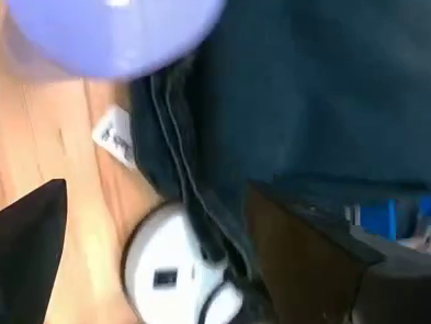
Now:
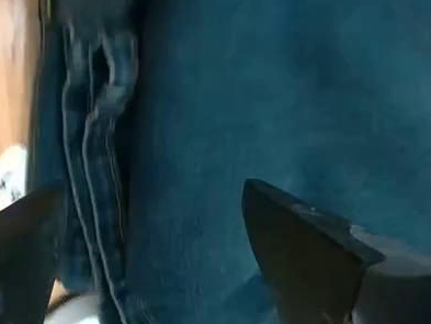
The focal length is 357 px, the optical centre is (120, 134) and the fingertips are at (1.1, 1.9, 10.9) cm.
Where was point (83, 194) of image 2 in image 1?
[170, 128]
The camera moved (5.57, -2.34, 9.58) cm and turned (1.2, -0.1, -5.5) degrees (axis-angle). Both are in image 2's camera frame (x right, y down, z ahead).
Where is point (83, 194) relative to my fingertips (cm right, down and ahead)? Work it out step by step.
In image 1: (170, 128)
Lens distortion: small
Corrected for the turn = (170, 128) rotated by (-1.2, 0.1, 5.5) degrees = (171, 140)
Parallax in x = 171 - 83 = 88 px
Pixels from centre = 171 - 120 = 51 px
Depth = (focal length · move right - pixels from centre · move ahead) / parallax = (357 · 5.57 - 51 · 9.58) / 88 = (1988.49 - 488.58) / 88 = 1499.91 / 88 = 17.0 cm
Right of the camera = (x - centre x) · depth / focal length = (83 - 120) · 17.0 / 357 = -1.8 cm
Down from the camera = (y - centre y) · depth / focal length = (194 - 134) · 17.0 / 357 = 2.9 cm
From the fingertips = (right, down, depth) - fingertips = (-1.8, 2.9, 17.0) - (1.1, 1.9, 10.9) = (-2.9, 1.0, 6.1) cm
Would closing now pinch that exact spot? no
